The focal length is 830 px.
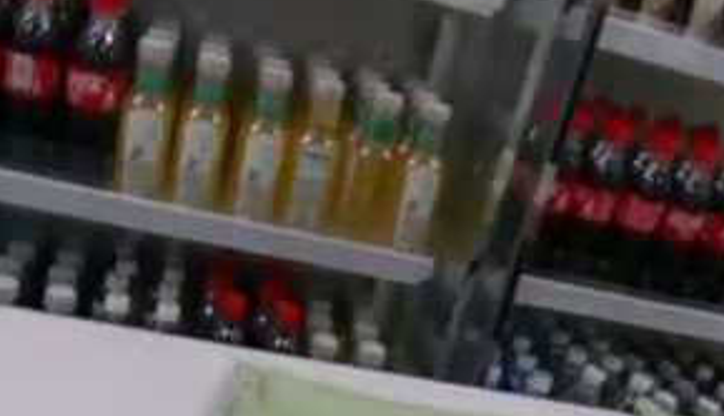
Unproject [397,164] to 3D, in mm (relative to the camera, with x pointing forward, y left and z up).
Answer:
(1106, -46, 55)

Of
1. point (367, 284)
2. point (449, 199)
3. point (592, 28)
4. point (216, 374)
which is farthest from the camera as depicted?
point (367, 284)

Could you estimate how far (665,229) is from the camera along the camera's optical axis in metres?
1.195

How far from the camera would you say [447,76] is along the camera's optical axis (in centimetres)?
132.9

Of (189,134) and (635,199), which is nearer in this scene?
(189,134)

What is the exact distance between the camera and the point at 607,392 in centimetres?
125.6

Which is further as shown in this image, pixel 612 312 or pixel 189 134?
pixel 612 312

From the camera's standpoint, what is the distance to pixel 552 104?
99.9 centimetres

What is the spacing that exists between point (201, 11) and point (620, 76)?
2.288ft

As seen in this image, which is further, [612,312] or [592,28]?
[612,312]

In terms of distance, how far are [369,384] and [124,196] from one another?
57.1 centimetres

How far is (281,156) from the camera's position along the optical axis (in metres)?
1.080

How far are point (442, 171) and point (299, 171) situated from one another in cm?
19.1

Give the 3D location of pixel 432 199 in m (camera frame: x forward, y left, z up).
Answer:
(1.118, -0.094, 0.009)

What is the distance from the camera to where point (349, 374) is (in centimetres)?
56.2

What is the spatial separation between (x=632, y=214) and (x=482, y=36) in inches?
12.88

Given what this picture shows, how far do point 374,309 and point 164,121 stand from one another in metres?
0.445

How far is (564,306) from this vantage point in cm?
116.9

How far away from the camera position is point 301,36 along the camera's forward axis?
1.327 m

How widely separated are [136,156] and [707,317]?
0.841 m

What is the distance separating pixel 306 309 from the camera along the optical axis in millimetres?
1242

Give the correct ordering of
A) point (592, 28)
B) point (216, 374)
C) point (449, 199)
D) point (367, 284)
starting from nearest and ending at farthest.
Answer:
point (216, 374) → point (592, 28) → point (449, 199) → point (367, 284)

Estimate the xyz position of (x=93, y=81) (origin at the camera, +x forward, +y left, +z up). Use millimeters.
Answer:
(1006, 319, 148)
